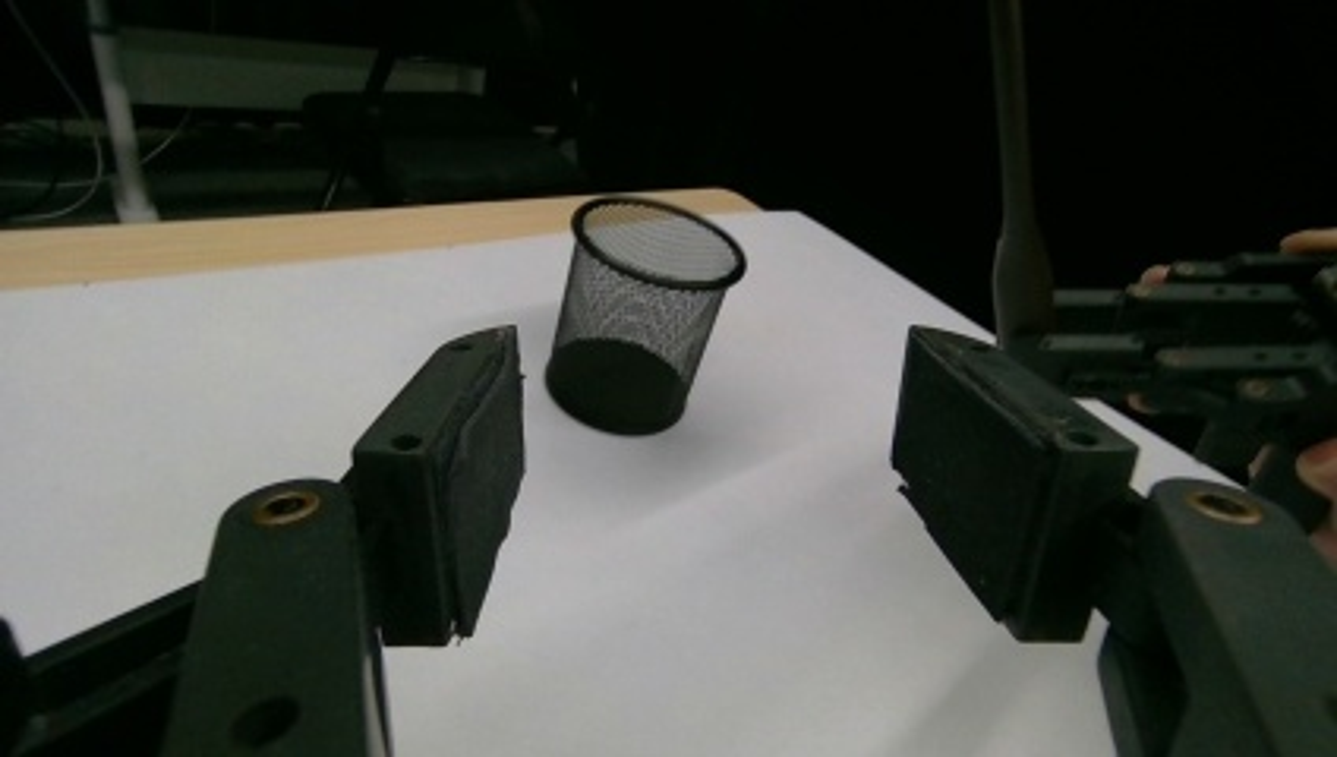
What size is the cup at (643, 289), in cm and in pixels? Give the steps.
Actual size ≈ 12.8 cm
Edge pixels: (597, 428), (671, 207)
Size in pixels = sqrt((671 - 597)^2 + (428 - 207)^2) = 233 px
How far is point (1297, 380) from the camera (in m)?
0.204
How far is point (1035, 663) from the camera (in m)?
0.321
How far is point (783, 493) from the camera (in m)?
0.369
